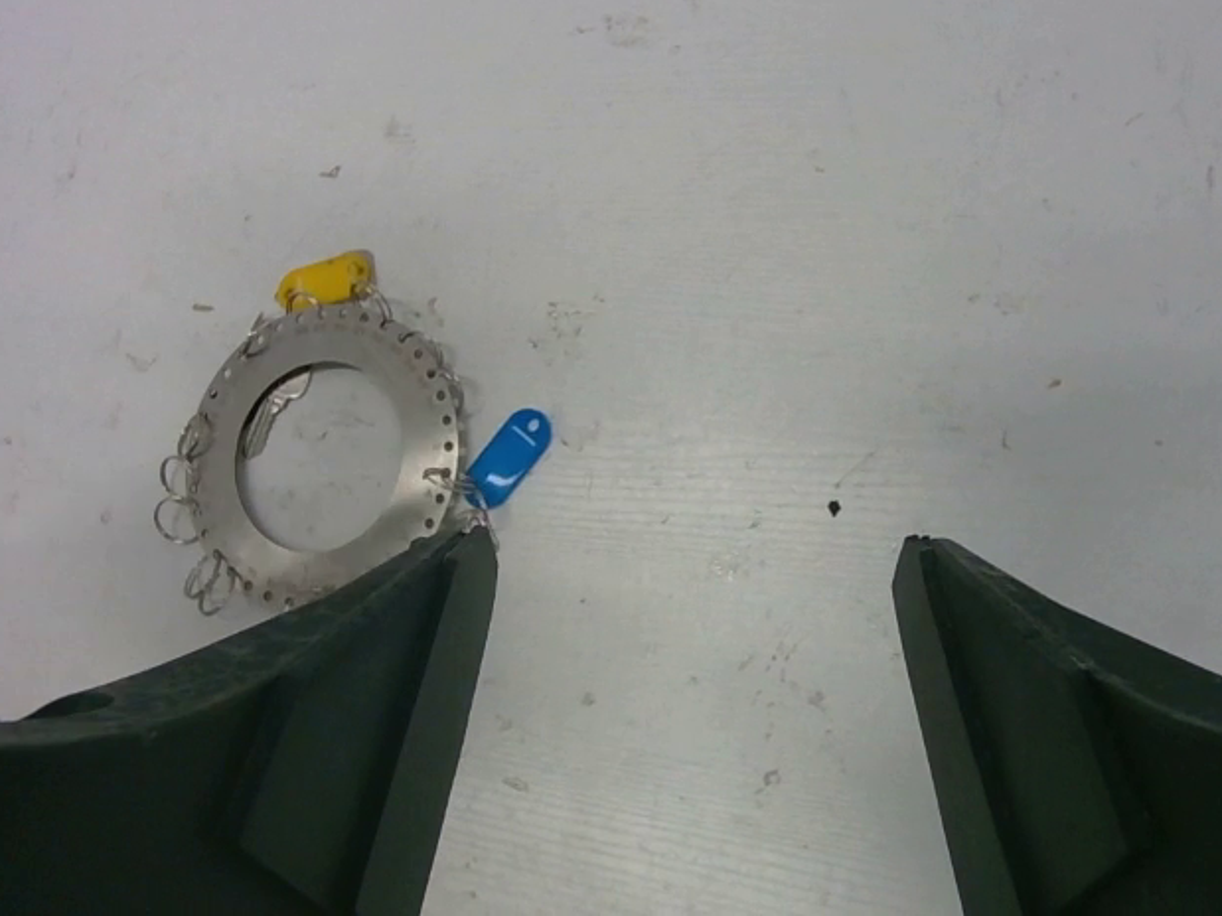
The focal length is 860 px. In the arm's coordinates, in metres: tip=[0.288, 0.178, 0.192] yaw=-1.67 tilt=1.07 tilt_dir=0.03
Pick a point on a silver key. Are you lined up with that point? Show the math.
Silver key: at (293, 387)
Going straight down, the gripper lands at: (810, 577)
Offset right in the image ≈ -0.239 m
Offset up in the image ≈ 0.089 m
Image right, in the arm's axes = (cos(yaw), sin(yaw)) = (cos(-1.67), sin(-1.67)) = (-0.099, -0.995)
Image up, in the arm's axes = (-sin(yaw), cos(yaw)) = (0.995, -0.099)
Move = offset right × image right + offset up × image up = -0.239 × (-0.099, -0.995) + 0.089 × (0.995, -0.099) = (0.112, 0.229) m
Goal = tip + move = (0.288, 0.178) + (0.112, 0.229) = (0.400, 0.407) m
Length of the move = √(0.112² + 0.229²) = 0.255 m
Lined up (within 0.02 m)? 0.255 ≥ 0.02, so no
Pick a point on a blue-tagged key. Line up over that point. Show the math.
Blue-tagged key: at (520, 443)
Going straight down, the gripper lands at: (810, 577)
Offset right in the image ≈ -0.121 m
Offset up in the image ≈ 0.057 m
Image right, in the arm's axes = (cos(yaw), sin(yaw)) = (cos(-1.67), sin(-1.67)) = (-0.099, -0.995)
Image up, in the arm's axes = (-sin(yaw), cos(yaw)) = (0.995, -0.099)
Move = offset right × image right + offset up × image up = -0.121 × (-0.099, -0.995) + 0.057 × (0.995, -0.099) = (0.069, 0.115) m
Goal = tip + move = (0.288, 0.178) + (0.069, 0.115) = (0.357, 0.293) m
Length of the move = √(0.069² + 0.115²) = 0.134 m
Lined up already (within 0.02 m)? 0.134 ≥ 0.02, so no
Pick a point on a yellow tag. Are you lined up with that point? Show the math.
Yellow tag: at (340, 279)
Going straight down, the gripper lands at: (810, 577)
Offset right in the image ≈ -0.214 m
Offset up in the image ≈ 0.139 m
Image right, in the arm's axes = (cos(yaw), sin(yaw)) = (cos(-1.67), sin(-1.67)) = (-0.099, -0.995)
Image up, in the arm's axes = (-sin(yaw), cos(yaw)) = (0.995, -0.099)
Move = offset right × image right + offset up × image up = -0.214 × (-0.099, -0.995) + 0.139 × (0.995, -0.099) = (0.159, 0.199) m
Goal = tip + move = (0.288, 0.178) + (0.159, 0.199) = (0.447, 0.377) m
Length of the move = √(0.159² + 0.199²) = 0.255 m
Lined up (within 0.02 m)? 0.255 ≥ 0.02, so no
